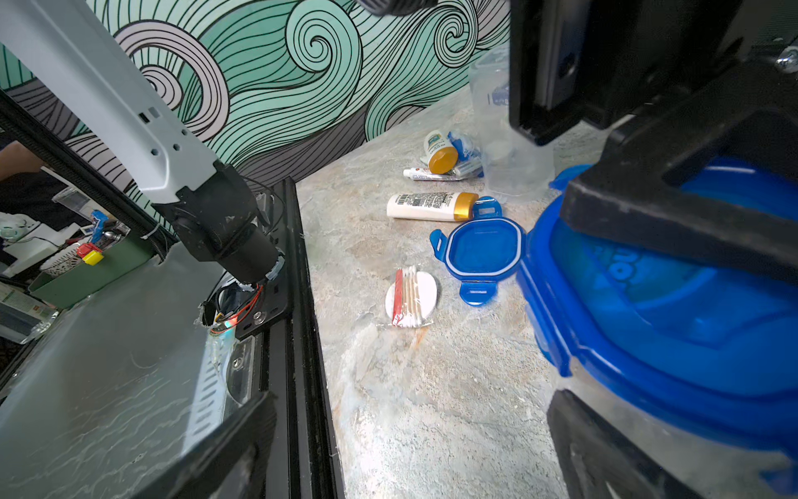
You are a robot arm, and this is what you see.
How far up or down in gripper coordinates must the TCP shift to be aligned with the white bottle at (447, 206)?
Down 0.9 inches

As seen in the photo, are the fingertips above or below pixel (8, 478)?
Above

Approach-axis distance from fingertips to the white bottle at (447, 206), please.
About 10.2 inches

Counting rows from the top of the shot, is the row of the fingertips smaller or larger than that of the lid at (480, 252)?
Larger

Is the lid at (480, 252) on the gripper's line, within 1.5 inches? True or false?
False

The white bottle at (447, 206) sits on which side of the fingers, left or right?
Right

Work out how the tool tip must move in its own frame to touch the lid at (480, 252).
Right 3.0 inches; down 2.0 inches; forward 8.0 inches

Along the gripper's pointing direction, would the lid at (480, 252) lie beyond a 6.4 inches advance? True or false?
True

